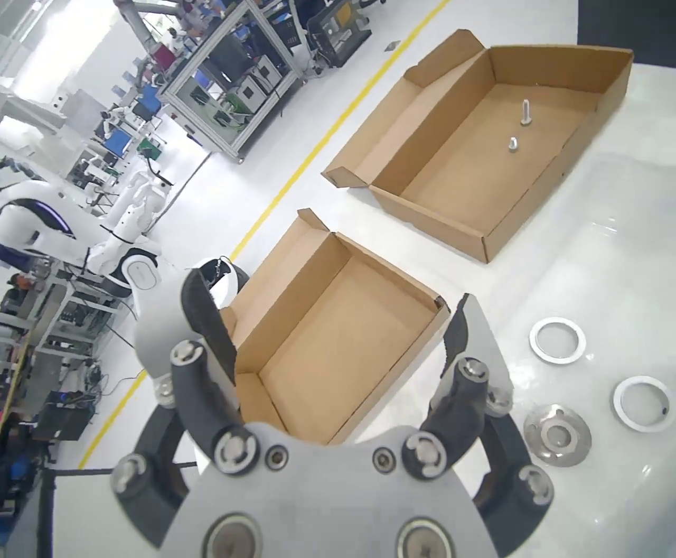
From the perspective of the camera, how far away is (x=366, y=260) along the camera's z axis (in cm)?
41.2

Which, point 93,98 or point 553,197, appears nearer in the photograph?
point 553,197

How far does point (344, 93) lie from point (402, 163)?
2.257m

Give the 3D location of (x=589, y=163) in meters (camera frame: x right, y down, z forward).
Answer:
(0.341, -0.157, 0.303)

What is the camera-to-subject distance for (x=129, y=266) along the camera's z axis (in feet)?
3.767

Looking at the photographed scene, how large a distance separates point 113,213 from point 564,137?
1405 mm

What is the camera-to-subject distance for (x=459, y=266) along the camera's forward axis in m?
0.351

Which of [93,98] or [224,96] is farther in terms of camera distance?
[93,98]

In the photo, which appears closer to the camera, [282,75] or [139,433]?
[139,433]

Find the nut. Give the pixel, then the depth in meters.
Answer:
(557, 436), 0.213 meters

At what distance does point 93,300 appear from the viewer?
289.9 centimetres

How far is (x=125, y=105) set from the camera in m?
3.906

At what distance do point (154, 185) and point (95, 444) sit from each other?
9.045 feet

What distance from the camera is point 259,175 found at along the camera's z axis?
94.11 inches

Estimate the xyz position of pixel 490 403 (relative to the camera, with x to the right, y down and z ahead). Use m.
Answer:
(0.050, 0.038, 0.077)

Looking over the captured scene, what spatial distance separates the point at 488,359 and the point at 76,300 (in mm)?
3868

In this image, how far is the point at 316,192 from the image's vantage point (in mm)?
1807

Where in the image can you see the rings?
(557, 338)

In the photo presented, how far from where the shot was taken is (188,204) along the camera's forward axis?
313.7 centimetres
